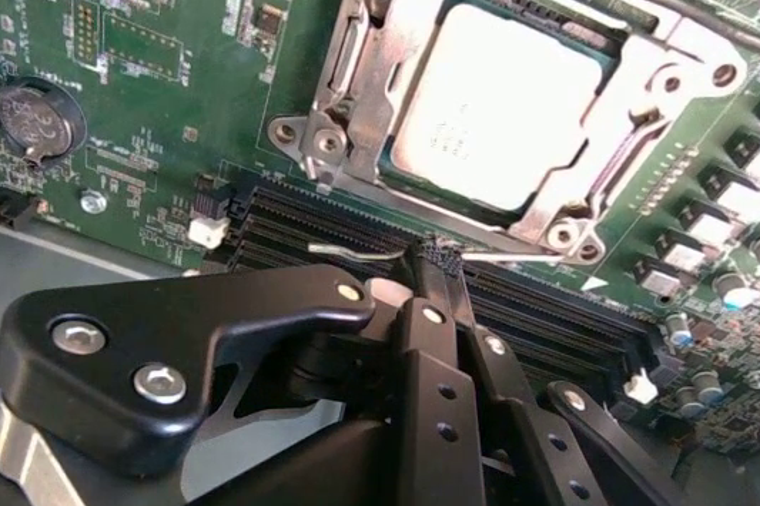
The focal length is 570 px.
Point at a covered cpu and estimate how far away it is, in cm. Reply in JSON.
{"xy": [506, 106], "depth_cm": 13.4}
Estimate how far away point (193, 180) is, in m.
0.168
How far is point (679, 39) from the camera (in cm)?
12.6
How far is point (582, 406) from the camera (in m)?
0.118
